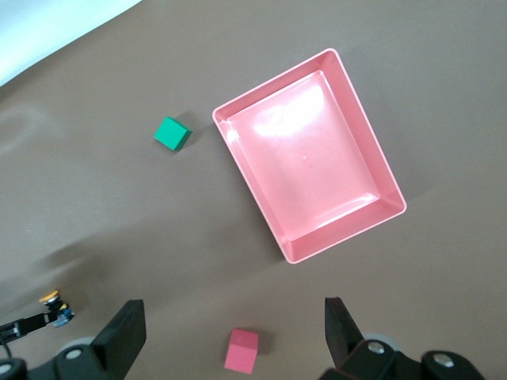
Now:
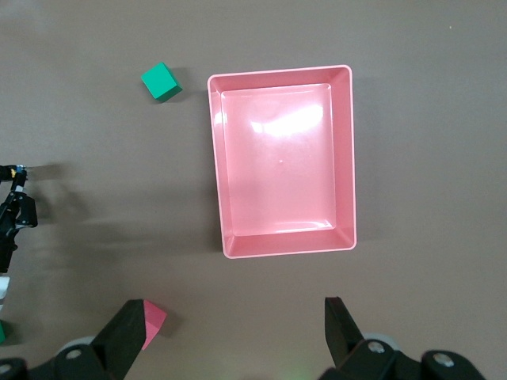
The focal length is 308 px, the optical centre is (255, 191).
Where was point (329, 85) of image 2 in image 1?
[320, 71]
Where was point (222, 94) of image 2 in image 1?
[228, 121]
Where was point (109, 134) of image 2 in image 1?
[147, 196]
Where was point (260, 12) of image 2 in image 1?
[232, 35]
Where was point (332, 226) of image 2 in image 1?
[376, 197]
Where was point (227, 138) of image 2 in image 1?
[248, 156]
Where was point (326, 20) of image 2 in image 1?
[294, 15]
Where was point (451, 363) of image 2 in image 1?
on the gripper
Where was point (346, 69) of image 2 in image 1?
[331, 51]
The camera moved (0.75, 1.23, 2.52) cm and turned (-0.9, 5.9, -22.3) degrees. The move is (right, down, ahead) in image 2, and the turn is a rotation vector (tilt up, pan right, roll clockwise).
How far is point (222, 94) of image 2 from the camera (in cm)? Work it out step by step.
Match in image 1: (228, 121)
Lens distortion: small
Corrected for the turn = (228, 121) rotated by (0.9, -5.9, 22.3) degrees = (226, 104)
Shift in y = 104 − 94 = 10 px
Pixels from centre = 104 − 191 = -87 px
Depth = (focal length × move down − pixels from centre × move ahead) / shift = (308 × 1.23 − (-87) × 2.52) / 10 = (378.84 − (-219.24)) / 10 = 598.08 / 10 = 59.8 cm
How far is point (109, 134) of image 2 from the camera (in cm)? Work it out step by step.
Match in image 1: (147, 196)
Lens distortion: small
Corrected for the turn = (147, 196) rotated by (0.9, -5.9, 22.3) degrees = (118, 142)
Shift in x = 118 − 109 = 9 px, too small to triangulate
Depth ≈ 61.6 cm
